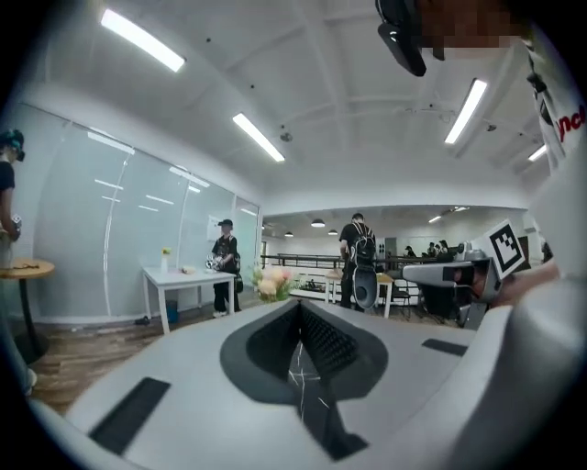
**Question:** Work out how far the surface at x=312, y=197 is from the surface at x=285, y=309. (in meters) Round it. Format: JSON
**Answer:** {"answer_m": 3.50}

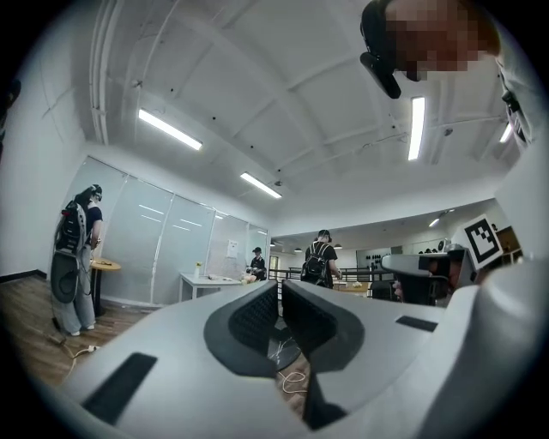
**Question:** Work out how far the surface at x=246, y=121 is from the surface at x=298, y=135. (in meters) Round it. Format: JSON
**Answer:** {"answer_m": 1.17}

